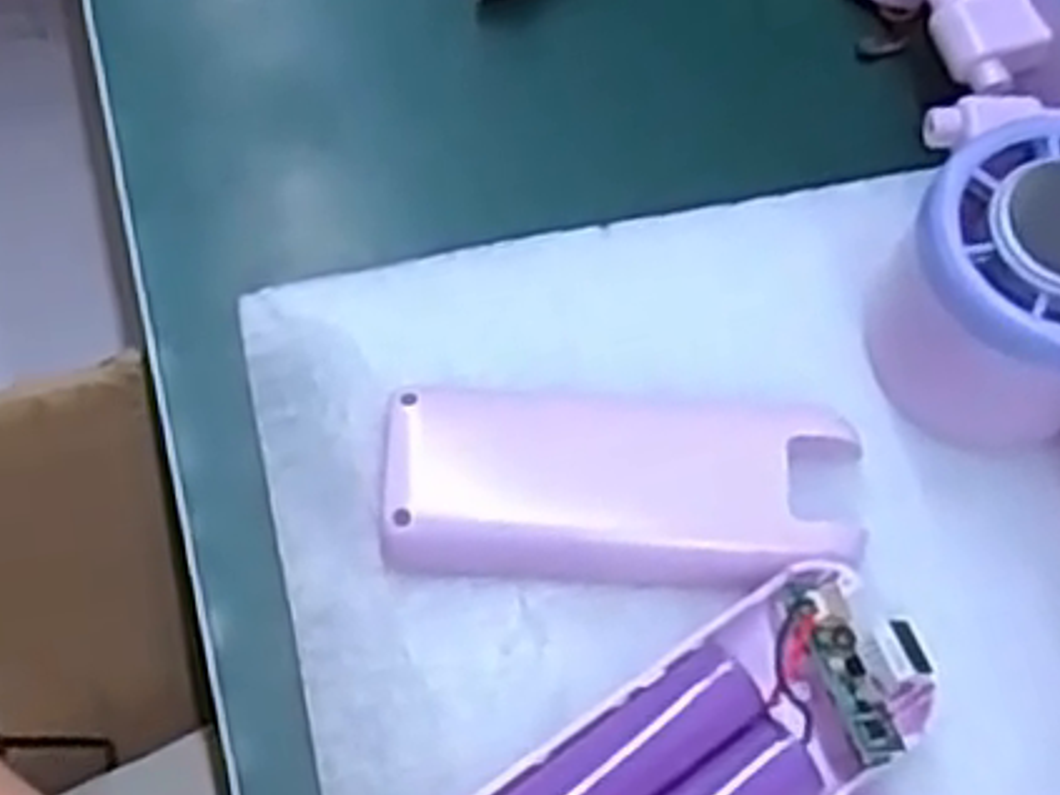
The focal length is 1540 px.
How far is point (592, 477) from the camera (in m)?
0.34
